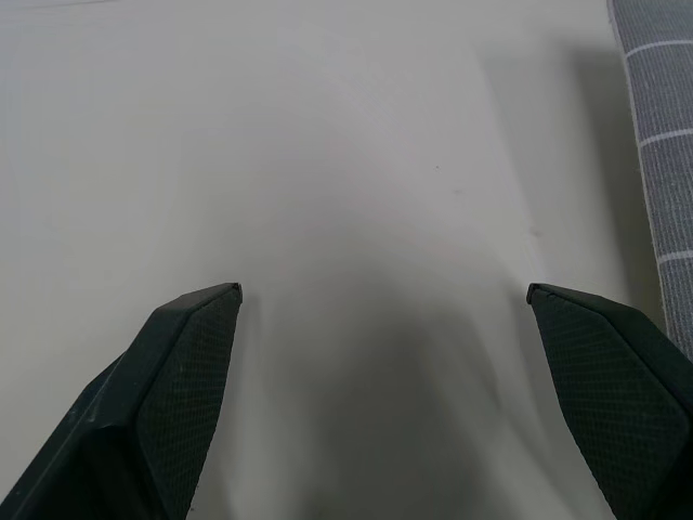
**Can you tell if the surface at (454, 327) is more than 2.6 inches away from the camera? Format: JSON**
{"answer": true}

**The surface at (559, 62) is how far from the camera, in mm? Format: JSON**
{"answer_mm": 176}

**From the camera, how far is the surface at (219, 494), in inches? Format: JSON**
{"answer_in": 3.5}

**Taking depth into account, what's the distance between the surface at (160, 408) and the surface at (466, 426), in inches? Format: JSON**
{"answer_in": 2.6}

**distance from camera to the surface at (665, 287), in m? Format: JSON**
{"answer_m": 0.099}

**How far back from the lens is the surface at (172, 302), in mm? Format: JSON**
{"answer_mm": 80}

